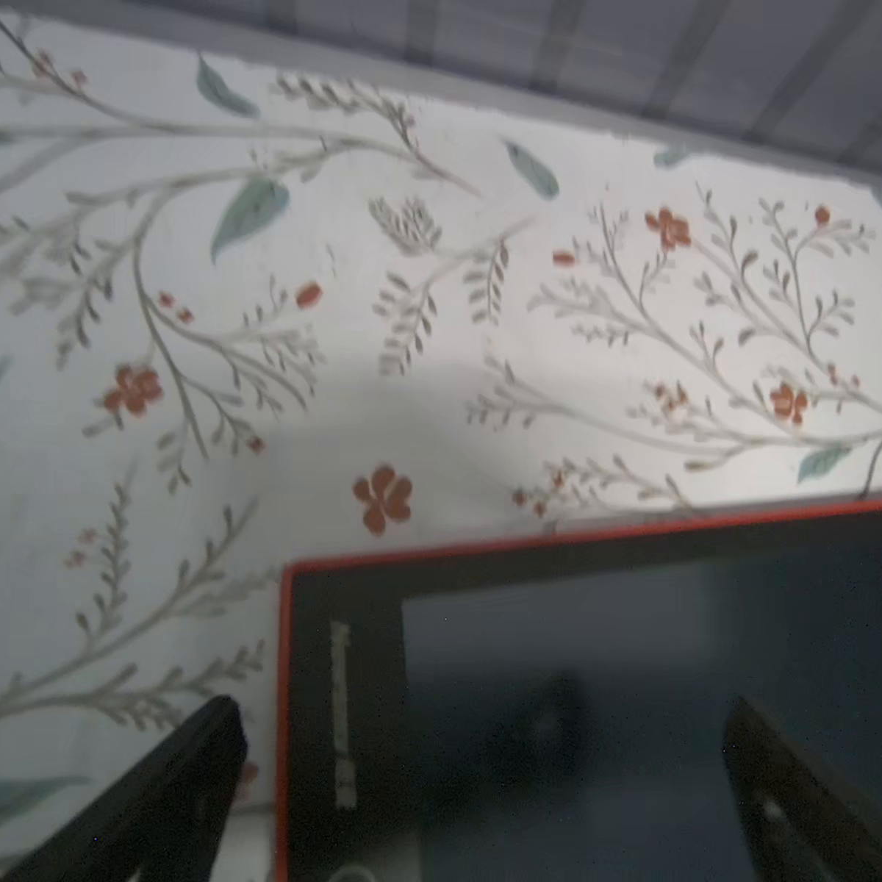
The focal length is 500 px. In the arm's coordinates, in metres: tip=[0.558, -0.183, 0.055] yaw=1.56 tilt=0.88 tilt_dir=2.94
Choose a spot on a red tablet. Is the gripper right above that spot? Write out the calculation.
Red tablet: at (821, 614)
Going straight down, the gripper lands at: (455, 705)
Offset right in the picture ~ 0.113 m
Offset up in the picture ~ 0.021 m
Picture right, in the arm's axes = (cos(yaw), sin(yaw)) = (cos(1.56), sin(1.56)) = (0.011, 1.000)
Picture up, in the arm's axes = (-sin(yaw), cos(yaw)) = (-1.000, 0.011)
Move = offset right * picture right + offset up * picture up = 0.113 * (0.011, 1.000) + 0.021 * (-1.000, 0.011) = (-0.020, 0.113) m
New position = tip + move = (0.558, -0.183) + (-0.020, 0.113) = (0.538, -0.070) m
Distance to move = sqrt((-0.020)**2 + 0.113**2) = 0.115 m
Lined up (within 0.02 m)? 0.115 >= 0.02, so no
